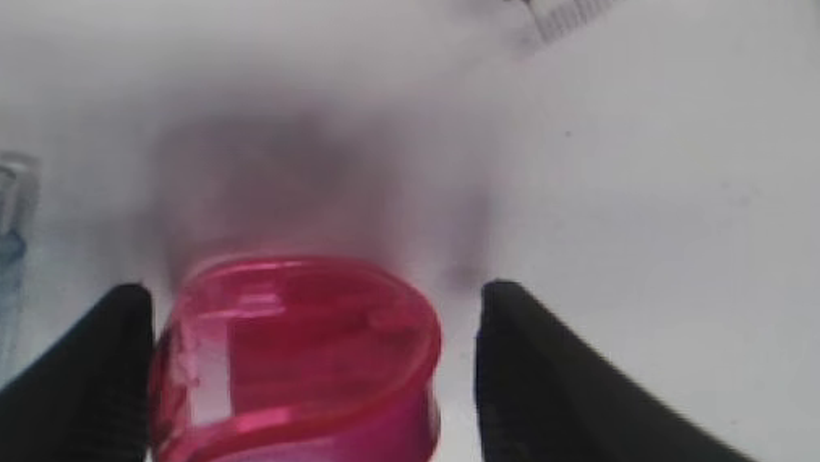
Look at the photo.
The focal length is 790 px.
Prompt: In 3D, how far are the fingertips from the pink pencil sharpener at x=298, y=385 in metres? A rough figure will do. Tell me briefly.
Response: Looks like 0.02m.

